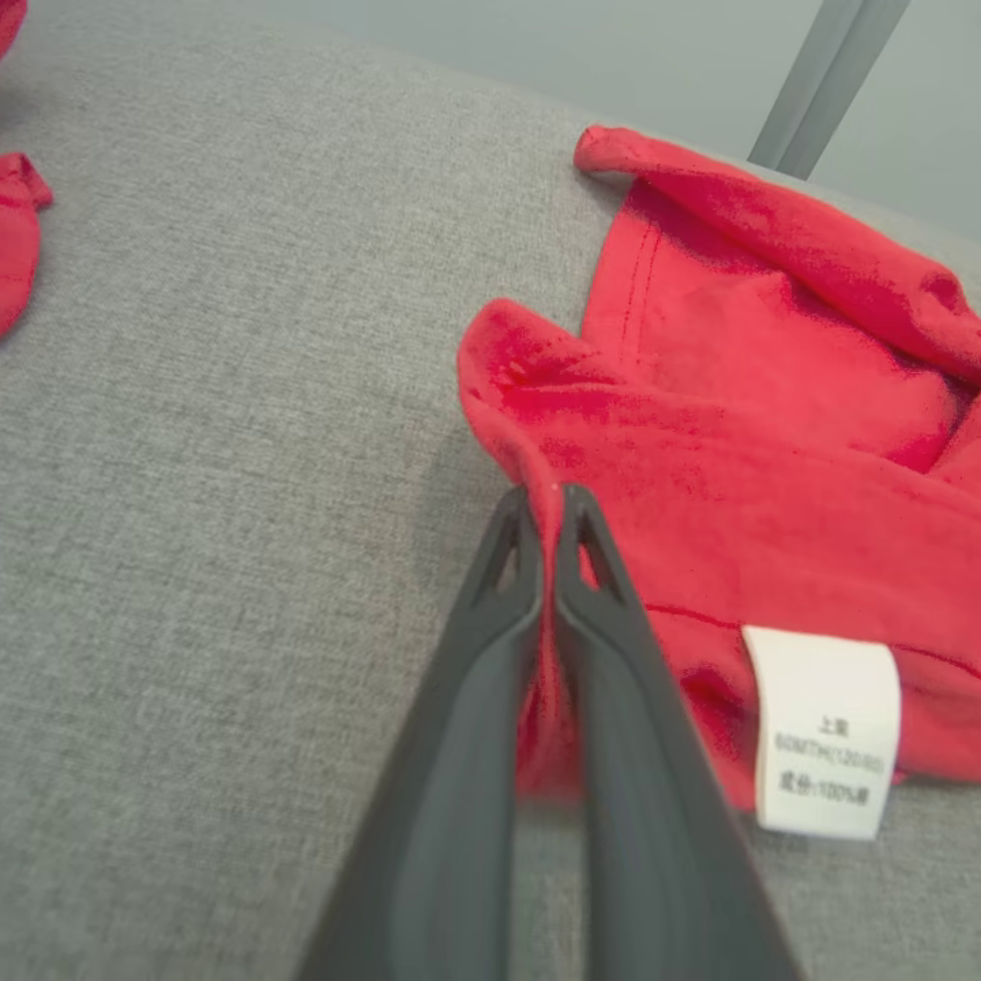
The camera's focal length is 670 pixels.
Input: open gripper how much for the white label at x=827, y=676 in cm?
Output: About 2.2 centimetres.
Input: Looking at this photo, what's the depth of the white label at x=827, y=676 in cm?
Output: About 11.1 centimetres.
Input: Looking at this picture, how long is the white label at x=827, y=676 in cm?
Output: About 3.2 centimetres.
